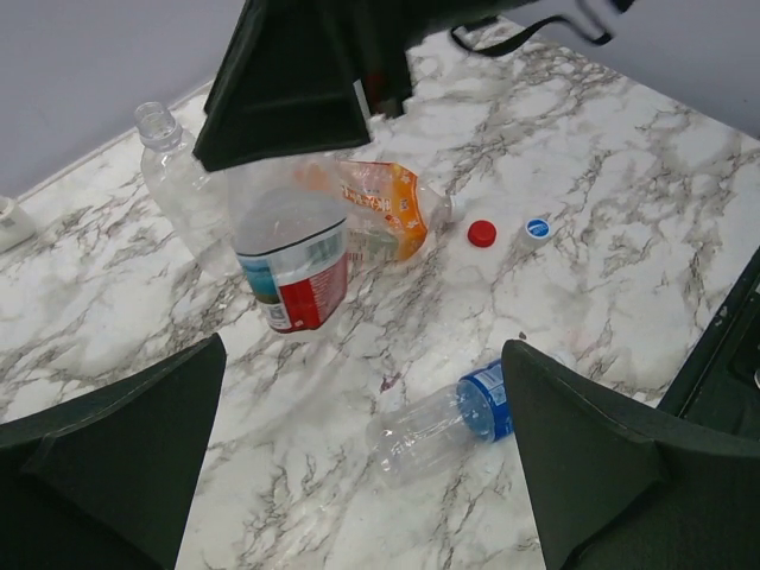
If a finger tracing straight across the picture must touch the plain bottle @ 188,195 before the red cap @ 481,234, does it start from the left or right?
left
If a cursor that belongs on the plain bottle @ 188,195 sat on the red cap @ 481,234 instead, which way would it be off, right or left?
right
